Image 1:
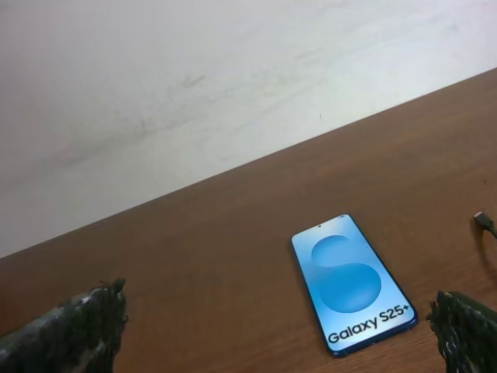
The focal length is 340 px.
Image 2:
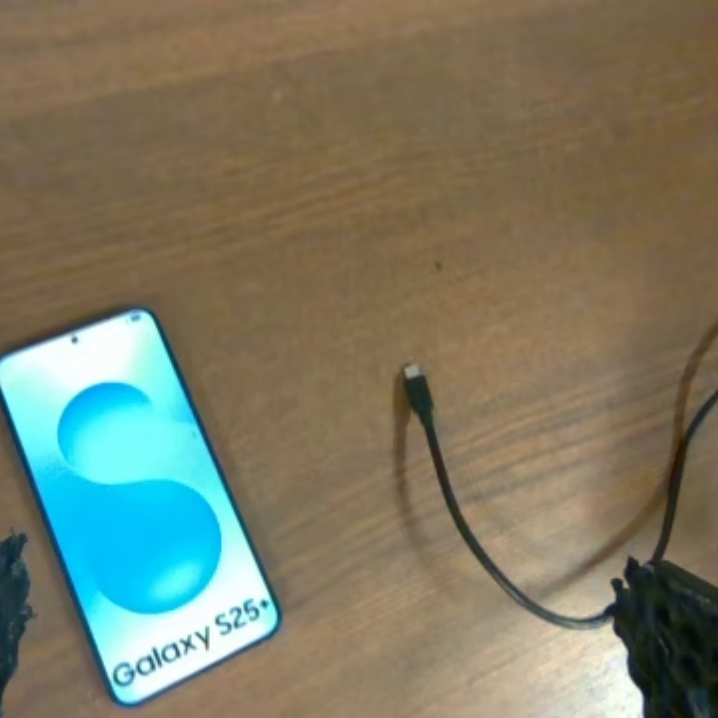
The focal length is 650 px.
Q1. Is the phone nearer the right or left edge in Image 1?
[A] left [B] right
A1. [B] right

